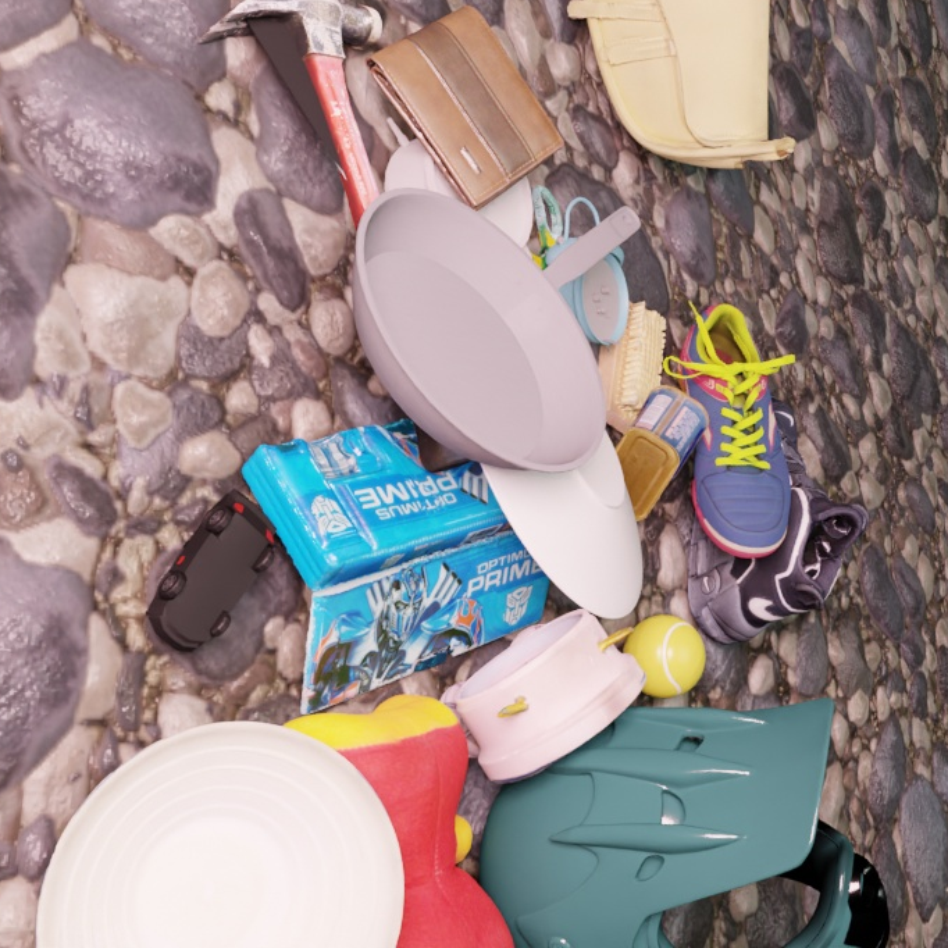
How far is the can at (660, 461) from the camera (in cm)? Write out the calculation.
Endpoints: (700, 405), (633, 512)
Physical size ≈ 10.1 cm
Size in the image = √((700 - 633)² + (512 - 405)²) = 126 px
Focal length ≈ 1280 px
Depth = focal length × physical size / size in the image = 1280 × 10.1 / 126 = 102.6 cm
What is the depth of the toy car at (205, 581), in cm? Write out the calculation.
Endpoints: (257, 506), (166, 644)
Physical size ≈ 9.2 cm
Size in the image = √((257 - 166)² + (644 - 506)²) = 165 px
Depth = focal length × physical size / size in the image = 1280 × 9.2 / 165 = 71.4 cm
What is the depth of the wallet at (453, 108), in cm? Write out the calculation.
Endpoints: (417, 31), (520, 179)
Physical size ≈ 12.3 cm
Size in the image = √((520 - 417)² + (179 - 31)²) = 180 px
Depth = focal length × physical size / size in the image = 1280 × 12.3 / 180 = 87.5 cm
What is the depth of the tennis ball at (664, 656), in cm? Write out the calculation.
Endpoints: (622, 649), (705, 649)
Physical size ≈ 6.6 cm
Size in the image = 705 - 622 = 83 px
Depth = focal length × physical size / size in the image = 1280 × 6.6 / 83 = 101.8 cm
